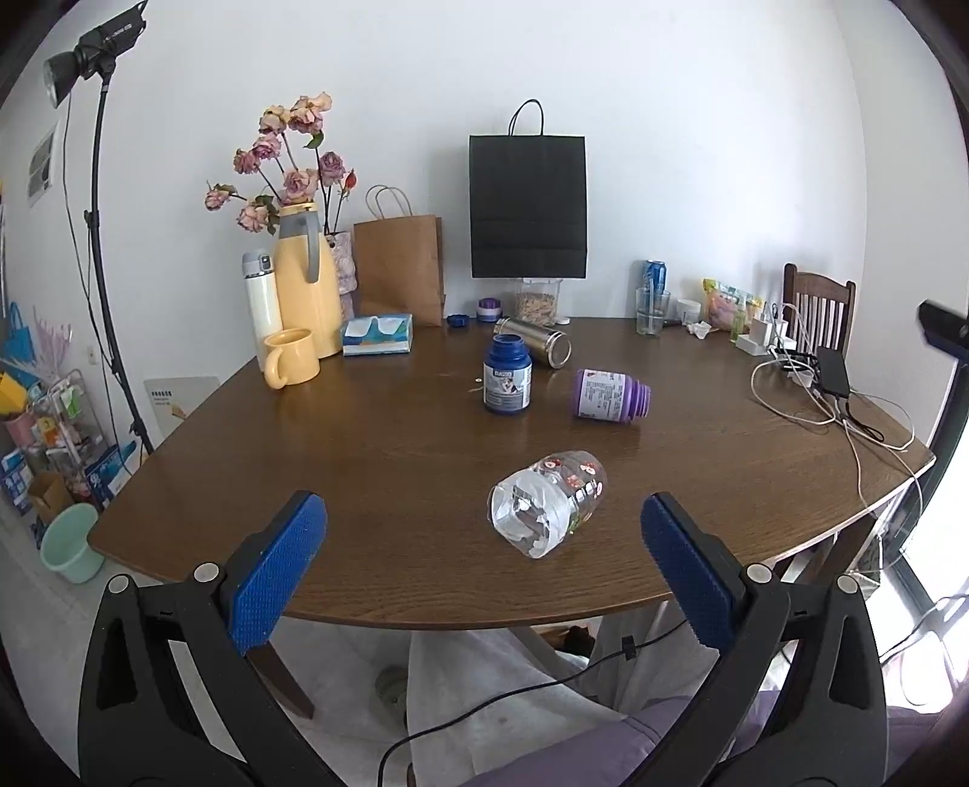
Question: Would cropping away the left half of the photo leave the yellow mug in it? Format: JSON
Answer: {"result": "no"}

Question: If something struck the yellow mug on its right as seen in the photo, would the yellow mug move toward the middle or the edge of the frame? Format: JSON
Answer: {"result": "the edge"}

